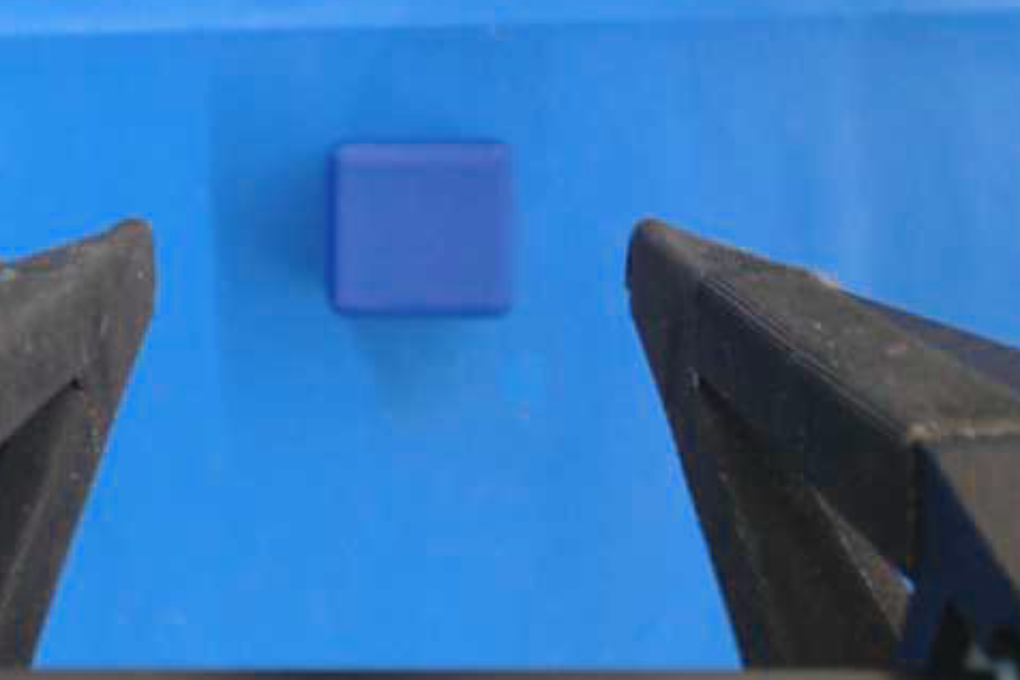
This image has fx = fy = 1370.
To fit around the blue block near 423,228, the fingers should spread 0.040 m.
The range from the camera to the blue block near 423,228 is 0.297 m.
